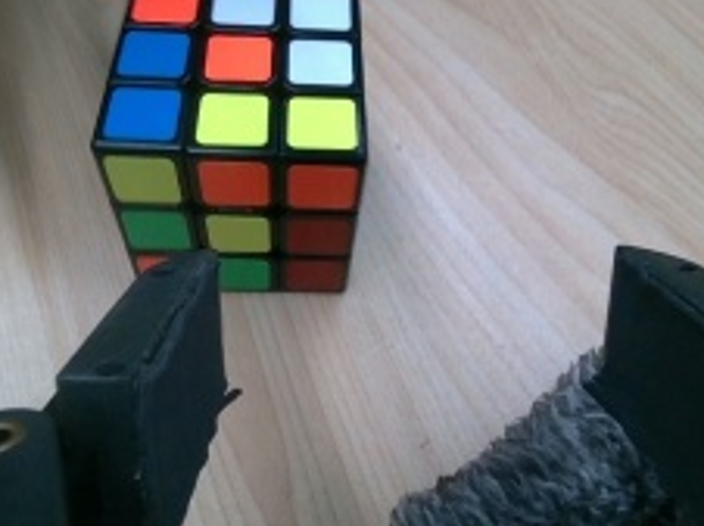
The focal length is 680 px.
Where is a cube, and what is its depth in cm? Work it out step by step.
Location: (235, 138)
Endpoints: (94, 133), (365, 141)
Apparent size = sqrt((365 - 94)^2 + (141 - 133)^2) = 271 px
Actual size ≈ 5.6 cm
Depth = focal length * actual size / apparent size = 680 * 5.6 / 271 = 14.1 cm
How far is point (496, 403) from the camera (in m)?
0.17
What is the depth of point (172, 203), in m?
0.15
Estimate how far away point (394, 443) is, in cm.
16.5
